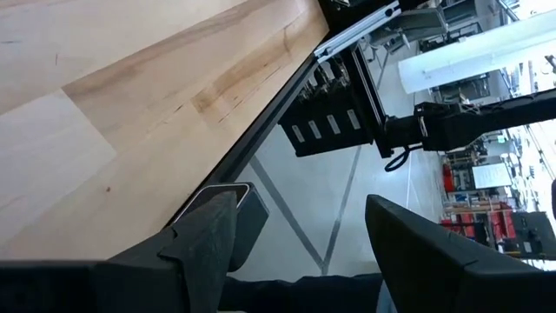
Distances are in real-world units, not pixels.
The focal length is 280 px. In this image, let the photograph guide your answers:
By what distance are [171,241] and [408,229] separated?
6.2cm

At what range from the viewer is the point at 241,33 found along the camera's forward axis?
27.9cm

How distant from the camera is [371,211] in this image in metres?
0.104

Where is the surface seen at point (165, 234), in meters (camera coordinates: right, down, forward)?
(-0.029, 0.019, 0.070)

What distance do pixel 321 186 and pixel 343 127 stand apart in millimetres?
1645

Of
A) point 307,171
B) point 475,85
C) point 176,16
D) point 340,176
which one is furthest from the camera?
point 475,85

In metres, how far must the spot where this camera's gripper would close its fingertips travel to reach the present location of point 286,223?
1.647

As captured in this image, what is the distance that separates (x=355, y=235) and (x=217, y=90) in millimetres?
2562

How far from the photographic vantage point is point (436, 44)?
200.32 inches

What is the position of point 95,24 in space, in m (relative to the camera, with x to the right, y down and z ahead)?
(-0.108, -0.079, 0.163)

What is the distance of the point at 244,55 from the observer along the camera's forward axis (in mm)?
275

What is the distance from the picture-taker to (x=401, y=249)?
8.1cm

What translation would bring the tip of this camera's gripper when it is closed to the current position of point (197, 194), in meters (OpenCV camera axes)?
(-0.066, 0.005, 0.081)

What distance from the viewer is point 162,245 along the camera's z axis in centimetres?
6.5

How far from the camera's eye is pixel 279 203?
1692mm

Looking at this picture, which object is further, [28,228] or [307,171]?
[307,171]

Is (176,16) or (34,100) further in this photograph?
(176,16)

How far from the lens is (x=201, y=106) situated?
0.219 meters

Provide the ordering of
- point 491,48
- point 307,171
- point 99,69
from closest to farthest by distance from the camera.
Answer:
point 99,69
point 307,171
point 491,48

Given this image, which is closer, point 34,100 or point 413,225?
point 413,225

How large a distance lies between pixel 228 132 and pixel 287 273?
1.558 metres

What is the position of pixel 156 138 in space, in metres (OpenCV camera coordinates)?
(-0.080, -0.013, 0.183)

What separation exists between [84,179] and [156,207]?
0.043 meters

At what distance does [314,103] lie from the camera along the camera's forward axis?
567mm

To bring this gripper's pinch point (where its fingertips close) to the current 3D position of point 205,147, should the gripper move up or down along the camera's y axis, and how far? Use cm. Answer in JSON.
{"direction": "up", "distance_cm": 2.8}

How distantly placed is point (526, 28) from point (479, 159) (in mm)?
2103

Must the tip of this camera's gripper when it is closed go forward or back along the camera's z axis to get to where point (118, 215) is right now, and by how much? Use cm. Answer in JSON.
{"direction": "forward", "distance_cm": 4.5}
